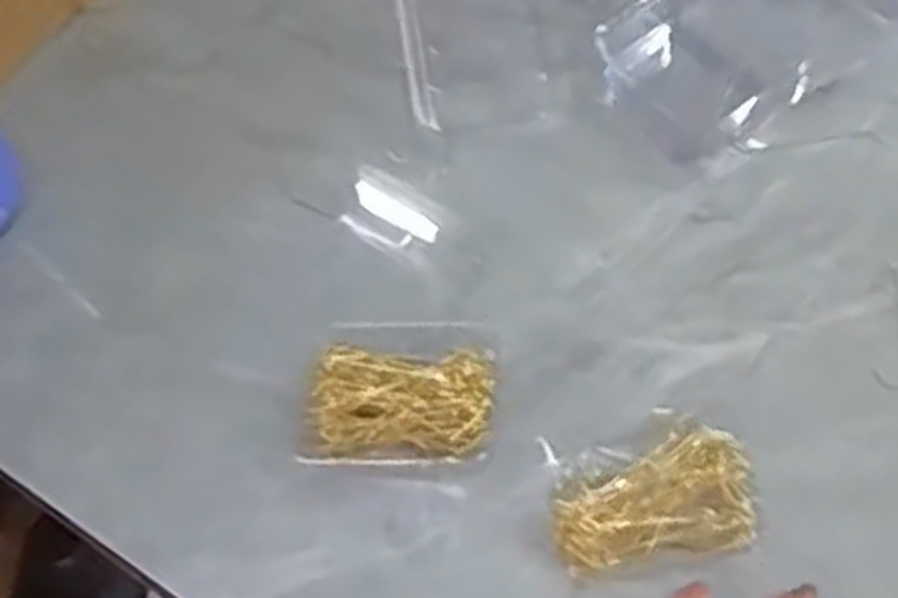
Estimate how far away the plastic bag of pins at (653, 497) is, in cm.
42.8
